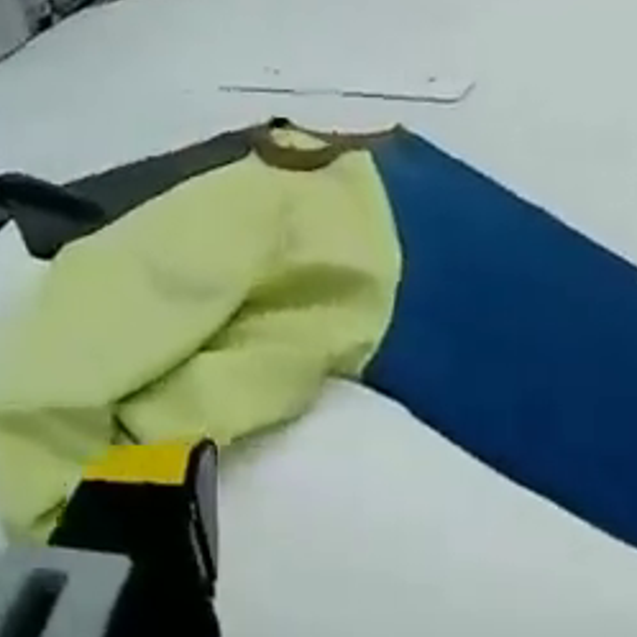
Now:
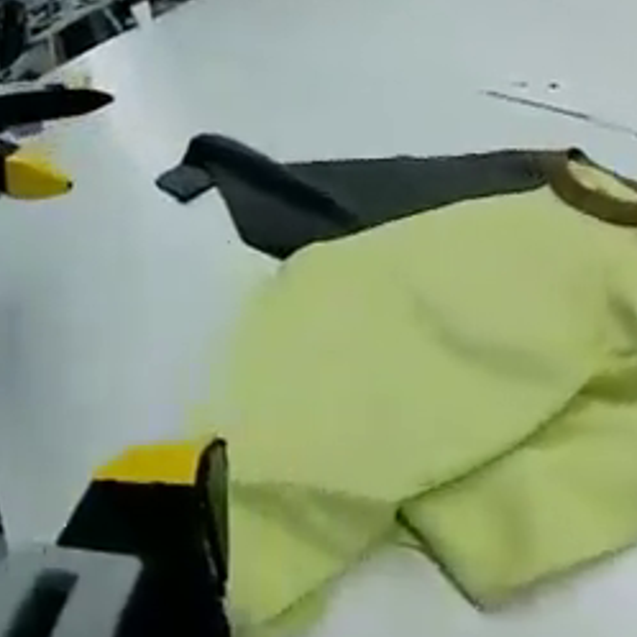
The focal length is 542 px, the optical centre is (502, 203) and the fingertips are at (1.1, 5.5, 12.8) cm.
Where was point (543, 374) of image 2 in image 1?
[219, 295]
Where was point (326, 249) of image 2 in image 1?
[83, 242]
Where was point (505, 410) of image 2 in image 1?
[189, 326]
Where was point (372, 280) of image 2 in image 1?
[112, 256]
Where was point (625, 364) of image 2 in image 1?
[280, 274]
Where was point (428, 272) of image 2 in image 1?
[152, 240]
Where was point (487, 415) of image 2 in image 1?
[176, 333]
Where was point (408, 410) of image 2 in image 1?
[126, 342]
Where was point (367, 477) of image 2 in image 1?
[93, 394]
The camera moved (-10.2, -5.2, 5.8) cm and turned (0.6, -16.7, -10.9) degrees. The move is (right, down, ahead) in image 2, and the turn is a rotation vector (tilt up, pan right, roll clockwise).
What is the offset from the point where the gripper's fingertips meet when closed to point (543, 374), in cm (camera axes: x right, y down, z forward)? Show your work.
Match in image 1: (219, 295)
Lens distortion: too large to triangulate
Estimated depth ≈ 25.4 cm
Right of the camera ≈ 2.0 cm
Down from the camera ≈ 8.3 cm
From the fingertips = (right, down, depth) − fingertips = (2.0, 8.3, 25.4) − (1.1, 5.5, 12.8) = (0.9, 2.8, 12.6) cm
Would the fingertips close on that exact spot? no
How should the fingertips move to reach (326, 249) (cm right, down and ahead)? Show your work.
Match in image 1: (83, 242)
Lens distortion: too large to triangulate
Estimated depth ≈ 35.7 cm
Right of the camera ≈ -12.1 cm
Down from the camera ≈ 3.2 cm
From the fingertips = (right, down, depth) − fingertips = (-12.1, 3.2, 35.7) − (1.1, 5.5, 12.8) = (-13.2, -2.3, 22.9) cm
Would the fingertips close on that exact spot? no
